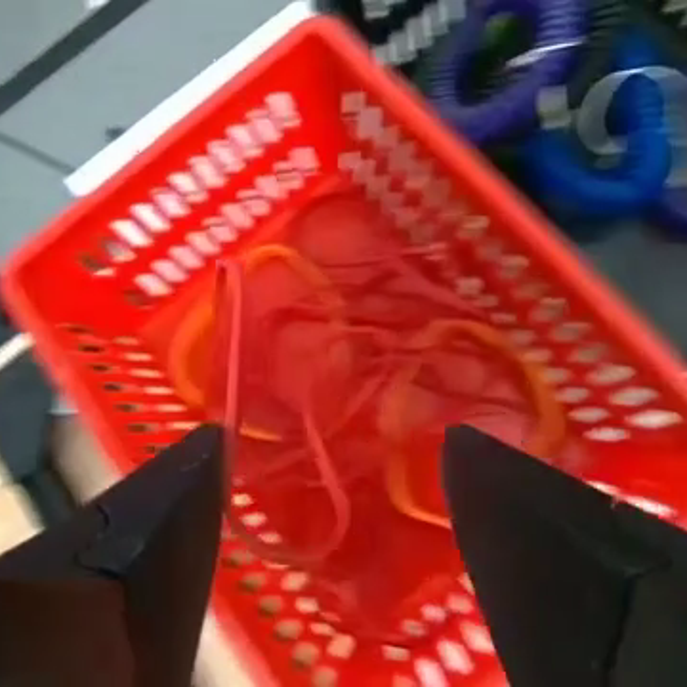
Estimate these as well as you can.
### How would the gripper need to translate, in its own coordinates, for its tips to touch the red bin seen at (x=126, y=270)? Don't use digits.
left fifty-eight millimetres; up fourteen millimetres; forward eighty-eight millimetres

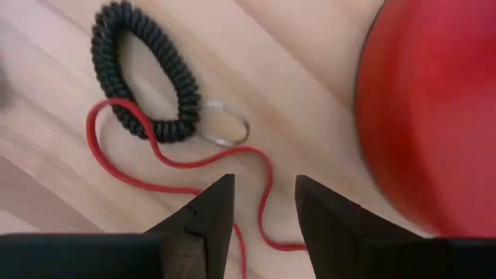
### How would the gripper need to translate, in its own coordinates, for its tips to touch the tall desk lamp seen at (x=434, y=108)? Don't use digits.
right fifty-seven millimetres; up thirty-five millimetres; back eight millimetres

